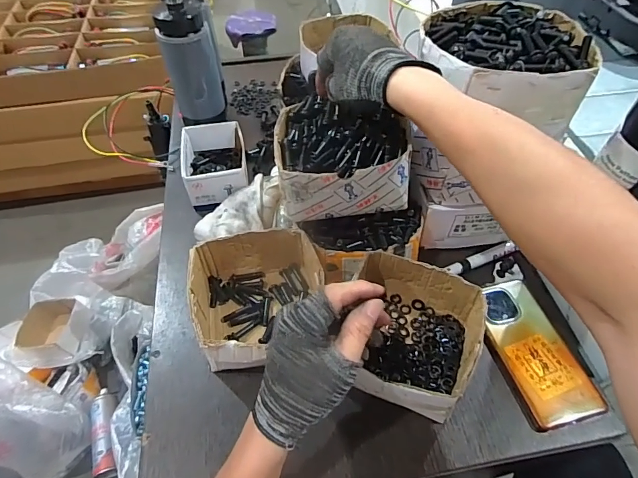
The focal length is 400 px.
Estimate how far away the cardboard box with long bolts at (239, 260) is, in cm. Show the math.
Opposite edges: (257, 231), (257, 366)
Real size across the line of sight: about 15.6 cm
Apparent size = 366 - 231 = 135 px
Distance = focal length * real size / apparent size = 400 * 15.6 / 135 = 46.2 cm
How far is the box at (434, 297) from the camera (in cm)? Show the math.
Opposite edges: (419, 261), (419, 414)
Real size across the line of sight: about 16.3 cm
Apparent size = 414 - 261 = 153 px
Distance = focal length * real size / apparent size = 400 * 16.3 / 153 = 42.6 cm
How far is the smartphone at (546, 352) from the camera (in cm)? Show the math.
Opposite edges: (497, 283), (574, 421)
Real size across the line of sight: about 17.6 cm
Apparent size = sqrt((574 - 497)^2 + (421 - 283)^2) = 158 px
Distance = focal length * real size / apparent size = 400 * 17.6 / 158 = 44.6 cm
